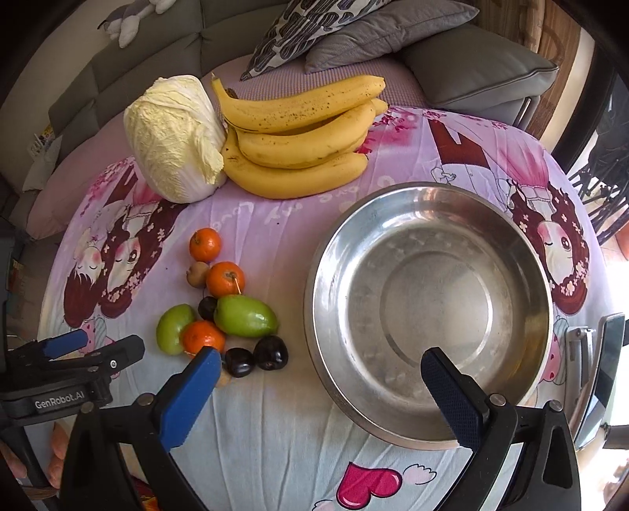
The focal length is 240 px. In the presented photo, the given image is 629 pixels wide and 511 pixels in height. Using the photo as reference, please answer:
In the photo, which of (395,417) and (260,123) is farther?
(260,123)

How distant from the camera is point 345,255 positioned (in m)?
0.21

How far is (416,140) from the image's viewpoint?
280 millimetres

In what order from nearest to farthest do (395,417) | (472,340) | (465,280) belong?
(395,417), (472,340), (465,280)

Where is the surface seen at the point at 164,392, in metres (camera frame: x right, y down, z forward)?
(-0.054, 0.041, 0.065)

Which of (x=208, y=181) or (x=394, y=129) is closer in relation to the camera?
(x=208, y=181)

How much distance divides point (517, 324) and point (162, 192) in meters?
0.42

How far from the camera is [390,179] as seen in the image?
0.26 metres

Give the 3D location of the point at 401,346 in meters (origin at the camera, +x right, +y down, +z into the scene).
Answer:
(0.071, 0.059, 0.193)

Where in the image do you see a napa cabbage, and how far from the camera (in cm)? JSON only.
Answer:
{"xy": [175, 137], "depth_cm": 17.1}

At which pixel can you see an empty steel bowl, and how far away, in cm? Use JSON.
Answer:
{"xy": [523, 251], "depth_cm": 17.8}

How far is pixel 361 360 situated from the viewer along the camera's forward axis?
0.19m

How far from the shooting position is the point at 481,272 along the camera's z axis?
0.20 m

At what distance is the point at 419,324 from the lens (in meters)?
0.20

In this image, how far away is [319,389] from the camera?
0.19 metres

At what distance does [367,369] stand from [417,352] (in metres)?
0.05

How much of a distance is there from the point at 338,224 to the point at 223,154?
0.16 m

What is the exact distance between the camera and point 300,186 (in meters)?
0.25

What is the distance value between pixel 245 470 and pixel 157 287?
22.4 cm
